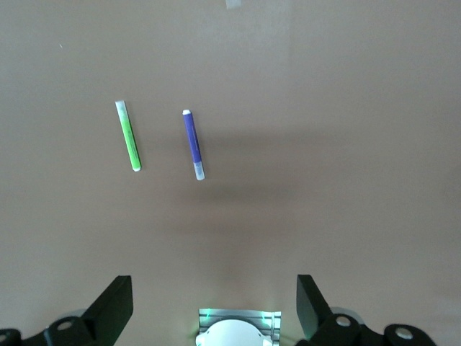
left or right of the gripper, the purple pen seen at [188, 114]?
left
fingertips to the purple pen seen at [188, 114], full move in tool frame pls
Left: 7.0 centimetres / up: 14.2 centimetres / forward: 35.2 centimetres.
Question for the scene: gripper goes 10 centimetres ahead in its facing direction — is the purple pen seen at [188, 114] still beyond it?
Yes.
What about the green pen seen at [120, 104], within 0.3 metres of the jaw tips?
No.
